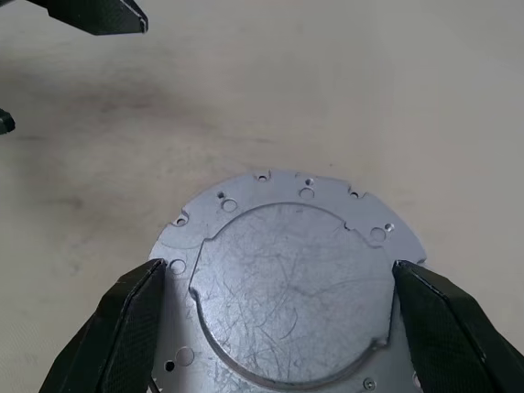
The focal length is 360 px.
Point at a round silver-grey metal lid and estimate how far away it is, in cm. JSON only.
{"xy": [282, 343], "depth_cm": 9.1}
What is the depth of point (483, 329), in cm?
7.0
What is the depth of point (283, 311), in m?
0.10
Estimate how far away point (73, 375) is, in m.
0.06
